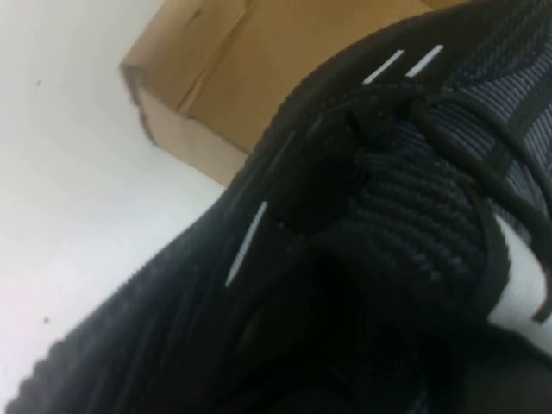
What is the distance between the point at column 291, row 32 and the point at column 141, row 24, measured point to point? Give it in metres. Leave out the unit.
0.111
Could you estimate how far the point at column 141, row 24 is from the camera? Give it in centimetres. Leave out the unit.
38.3
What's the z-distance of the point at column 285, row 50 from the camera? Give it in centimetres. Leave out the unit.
38.6
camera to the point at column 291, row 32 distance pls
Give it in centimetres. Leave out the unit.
38.8
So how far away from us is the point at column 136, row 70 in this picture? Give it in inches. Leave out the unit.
10.0
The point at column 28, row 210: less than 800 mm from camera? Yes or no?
Yes.
